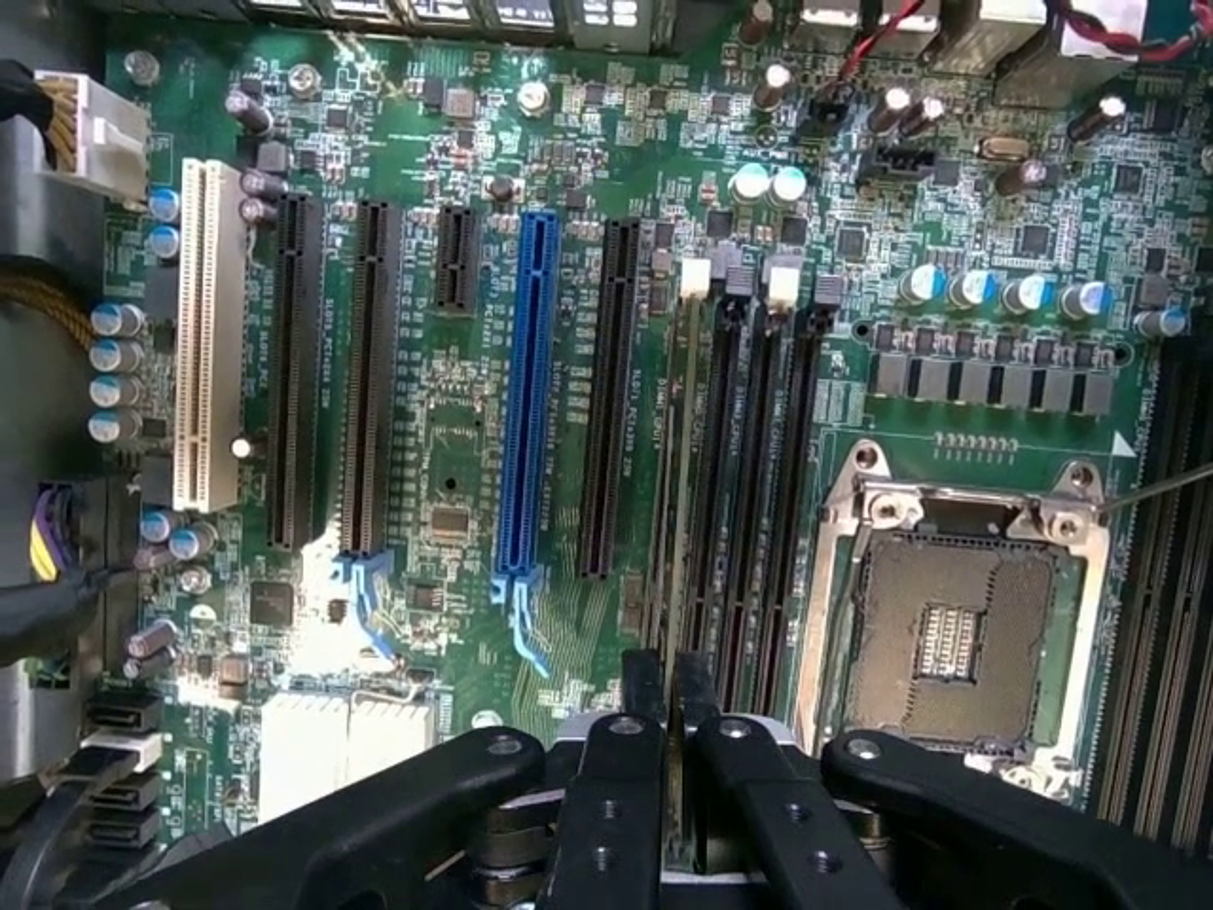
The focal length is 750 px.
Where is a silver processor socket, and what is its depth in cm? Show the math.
Pixel: (958, 617)
Edge pixels: (810, 597), (1096, 633)
Span in pixels = √((1096 - 810)² + (633 - 597)²) = 288 px
Actual span ≈ 7.8 cm
Distance from the camera = focal length · actual span / span in pixels = 750 · 7.8 / 288 = 20.3 cm
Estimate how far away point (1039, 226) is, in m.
0.19
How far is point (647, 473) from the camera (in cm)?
19.8
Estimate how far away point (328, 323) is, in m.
0.20
